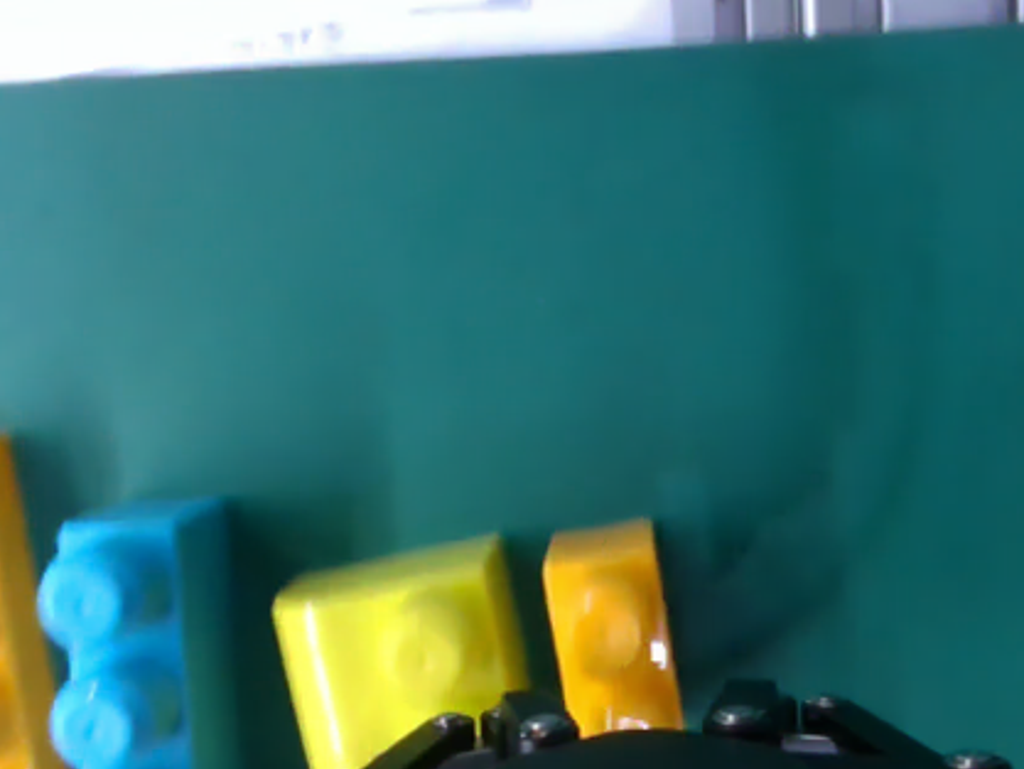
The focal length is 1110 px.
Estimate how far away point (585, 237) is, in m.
0.33
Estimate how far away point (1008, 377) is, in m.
0.34
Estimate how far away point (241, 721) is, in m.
0.35
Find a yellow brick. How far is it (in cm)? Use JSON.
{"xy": [602, 566], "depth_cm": 30.2}
